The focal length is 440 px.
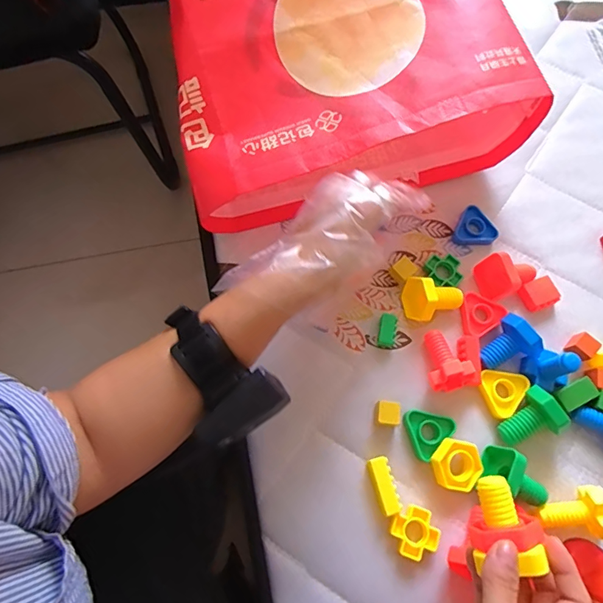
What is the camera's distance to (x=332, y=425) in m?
0.41

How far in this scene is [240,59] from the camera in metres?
0.43

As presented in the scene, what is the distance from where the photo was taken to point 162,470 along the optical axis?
13.14 inches

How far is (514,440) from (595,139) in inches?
15.21

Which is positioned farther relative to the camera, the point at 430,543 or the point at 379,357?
the point at 379,357

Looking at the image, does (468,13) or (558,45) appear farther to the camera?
(558,45)

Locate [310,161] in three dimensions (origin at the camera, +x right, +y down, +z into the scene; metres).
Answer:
(0.009, -0.130, 0.411)

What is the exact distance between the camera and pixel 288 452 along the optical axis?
1.336ft

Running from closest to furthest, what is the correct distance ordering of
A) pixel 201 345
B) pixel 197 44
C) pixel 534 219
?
pixel 201 345, pixel 197 44, pixel 534 219

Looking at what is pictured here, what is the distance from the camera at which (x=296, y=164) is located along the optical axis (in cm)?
41.0

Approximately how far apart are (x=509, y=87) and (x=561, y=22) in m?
0.30

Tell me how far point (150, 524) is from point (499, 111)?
1.760 ft

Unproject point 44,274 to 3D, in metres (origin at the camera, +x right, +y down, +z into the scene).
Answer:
(-0.528, -0.056, 0.909)

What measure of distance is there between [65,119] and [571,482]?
120.1 cm

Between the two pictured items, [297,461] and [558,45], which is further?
[558,45]

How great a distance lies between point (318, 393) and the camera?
0.42m

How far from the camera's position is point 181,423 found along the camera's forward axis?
33.0 cm

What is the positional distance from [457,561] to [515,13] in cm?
65.8

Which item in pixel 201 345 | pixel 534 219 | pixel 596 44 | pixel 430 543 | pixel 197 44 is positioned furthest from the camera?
pixel 596 44

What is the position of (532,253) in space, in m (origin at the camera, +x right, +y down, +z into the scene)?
(0.252, -0.053, 0.484)

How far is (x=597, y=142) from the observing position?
1.757ft

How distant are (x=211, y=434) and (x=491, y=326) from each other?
0.29 metres

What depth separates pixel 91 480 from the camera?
304 millimetres
